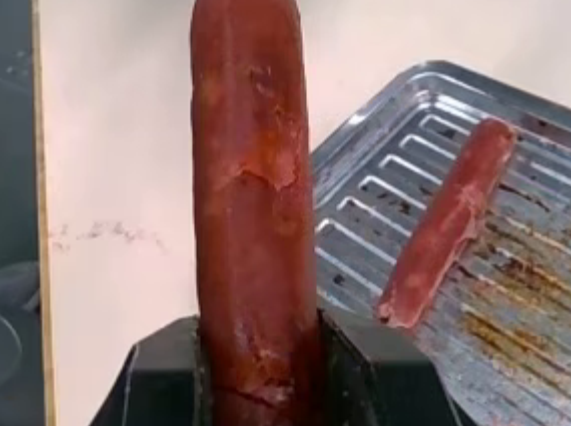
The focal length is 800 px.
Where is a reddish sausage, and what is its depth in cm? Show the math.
Location: (251, 177)
Edges: (201, 309), (315, 302)
Apparent span = sqrt((315 - 201)^2 + (309 - 302)^2) = 114 px
Physical span ≈ 1.3 cm
Depth = focal length * physical span / apparent span = 800 * 1.3 / 114 = 9.1 cm
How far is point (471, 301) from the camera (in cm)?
25.3
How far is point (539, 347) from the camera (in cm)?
24.0
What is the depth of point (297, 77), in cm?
10.2
